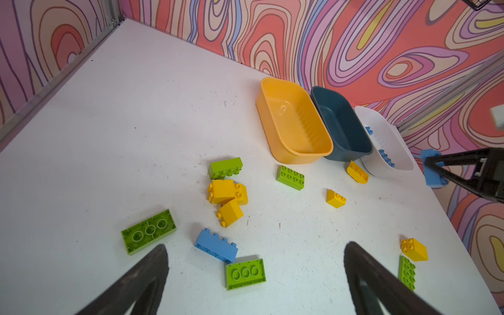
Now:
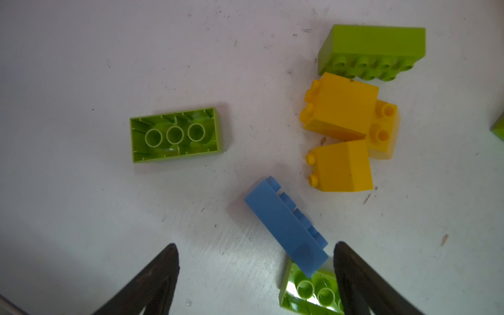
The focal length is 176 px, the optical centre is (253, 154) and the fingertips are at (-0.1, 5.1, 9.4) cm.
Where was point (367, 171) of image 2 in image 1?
[240, 210]
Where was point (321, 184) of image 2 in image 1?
[227, 224]
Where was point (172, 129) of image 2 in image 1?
[147, 227]
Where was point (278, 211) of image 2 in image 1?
[213, 240]
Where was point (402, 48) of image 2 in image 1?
[235, 164]
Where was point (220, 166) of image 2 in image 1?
[176, 238]
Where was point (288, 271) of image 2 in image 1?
[226, 273]
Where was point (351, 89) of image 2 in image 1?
[223, 183]
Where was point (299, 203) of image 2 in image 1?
[221, 238]
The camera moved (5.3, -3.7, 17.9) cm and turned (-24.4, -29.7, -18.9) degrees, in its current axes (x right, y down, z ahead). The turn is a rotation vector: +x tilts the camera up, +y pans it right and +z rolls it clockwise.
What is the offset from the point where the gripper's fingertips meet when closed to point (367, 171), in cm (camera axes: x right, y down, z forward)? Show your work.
In image 1: (240, 210)
Lens distortion: small, but non-square pixels can throw off triangulation
Estimated depth ~ 11.9 cm
Right of the camera = (x - centre x) * depth / focal length = (367 - 253) * 11.9 / 176 = 7.7 cm
Down from the camera = (y - centre y) * depth / focal length = (171 - 154) * 11.9 / 176 = 1.1 cm
From the fingertips = (right, down, depth) - fingertips = (7.7, 1.1, 11.9) - (-0.1, 5.1, 9.4) = (7.8, -4.0, 2.5) cm
Would closing now pinch that exact spot? no
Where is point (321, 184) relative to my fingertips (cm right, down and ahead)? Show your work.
In image 1: (227, 224)
Lens distortion: small, but non-square pixels can throw off triangulation
Estimated depth ~ 13.4 cm
Right of the camera = (x - centre x) * depth / focal length = (321 - 253) * 13.4 / 176 = 5.2 cm
Down from the camera = (y - centre y) * depth / focal length = (184 - 154) * 13.4 / 176 = 2.3 cm
From the fingertips = (right, down, depth) - fingertips = (5.2, 2.3, 13.4) - (-0.1, 5.1, 9.4) = (5.3, -2.8, 4.0) cm
Would closing now pinch that exact spot? no
